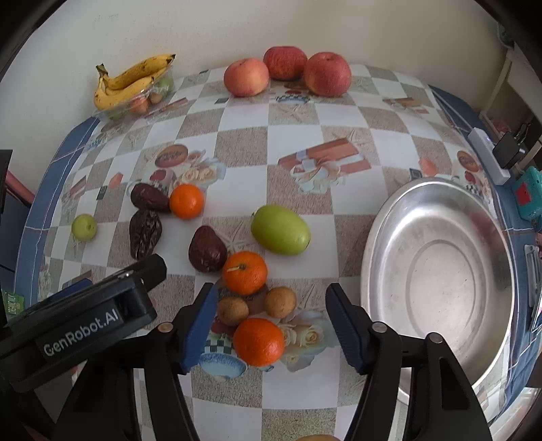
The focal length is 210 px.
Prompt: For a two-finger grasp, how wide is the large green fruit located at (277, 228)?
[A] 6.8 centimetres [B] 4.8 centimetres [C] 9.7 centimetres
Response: B

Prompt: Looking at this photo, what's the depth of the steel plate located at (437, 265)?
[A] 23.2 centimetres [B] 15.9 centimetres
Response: B

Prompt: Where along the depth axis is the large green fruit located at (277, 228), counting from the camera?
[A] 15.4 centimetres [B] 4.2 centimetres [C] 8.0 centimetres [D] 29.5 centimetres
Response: A

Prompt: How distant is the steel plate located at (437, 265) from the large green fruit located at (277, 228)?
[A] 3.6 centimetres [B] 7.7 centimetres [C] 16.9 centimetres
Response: C

